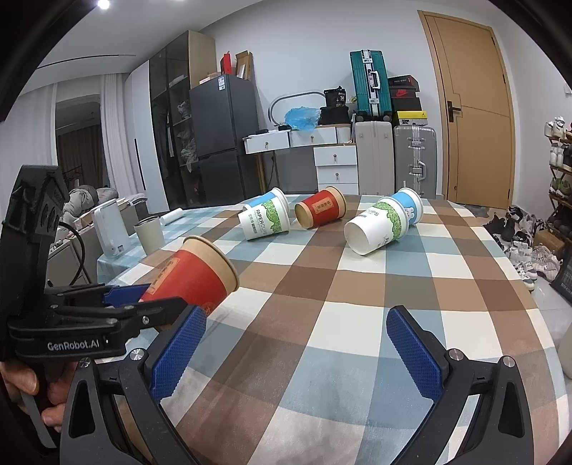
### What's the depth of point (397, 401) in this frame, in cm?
12.0 centimetres

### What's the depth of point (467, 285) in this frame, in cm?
21.3 centimetres

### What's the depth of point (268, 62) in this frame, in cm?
174.3 centimetres

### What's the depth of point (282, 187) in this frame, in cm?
236.5 centimetres

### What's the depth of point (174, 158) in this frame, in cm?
221.9 centimetres

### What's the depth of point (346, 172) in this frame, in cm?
166.9 centimetres

